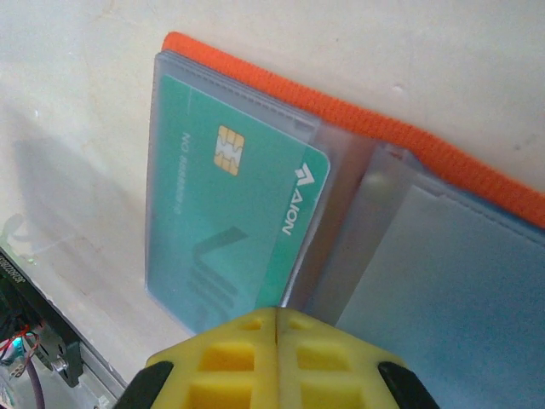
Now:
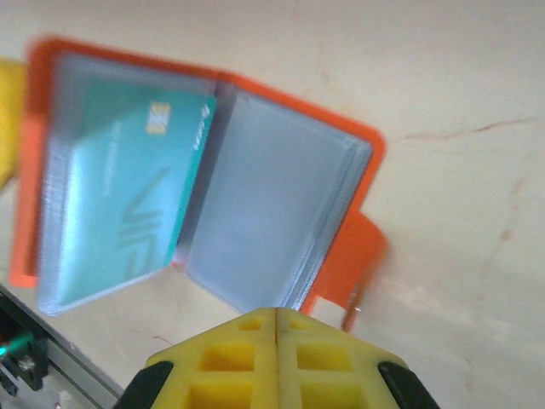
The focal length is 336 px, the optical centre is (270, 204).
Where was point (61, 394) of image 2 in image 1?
[100, 399]
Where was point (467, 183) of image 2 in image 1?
out of view
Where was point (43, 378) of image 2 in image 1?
[79, 377]
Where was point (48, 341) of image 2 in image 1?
[80, 345]
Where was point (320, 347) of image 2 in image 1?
moved
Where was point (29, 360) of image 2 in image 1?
[62, 362]
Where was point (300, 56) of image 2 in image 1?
out of view
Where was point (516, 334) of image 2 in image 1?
out of view
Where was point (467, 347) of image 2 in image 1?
out of view
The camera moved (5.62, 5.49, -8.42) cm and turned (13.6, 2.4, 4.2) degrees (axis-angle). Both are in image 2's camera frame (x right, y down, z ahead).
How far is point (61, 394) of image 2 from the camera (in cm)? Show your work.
Same point in image 1: (100, 399)
Lens distortion: small
With the camera's turn undone = (100, 399) rotated by (-13.6, -2.4, -4.2) degrees = (66, 549)
Shift in y = 549 - 394 = 155 px
Pixels from centre = 549 - 204 = 345 px
Depth = (focal length × move down - pixels from centre × move ahead) / shift = (336 × 5.49 - 345 × (-8.42)) / 155 = (1844.64 - (-2904.9)) / 155 = 4749.54 / 155 = 30.6 cm
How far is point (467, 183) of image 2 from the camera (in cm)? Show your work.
Same point in image 1: out of view, so can't triangulate
Depth ≈ 10.7 cm
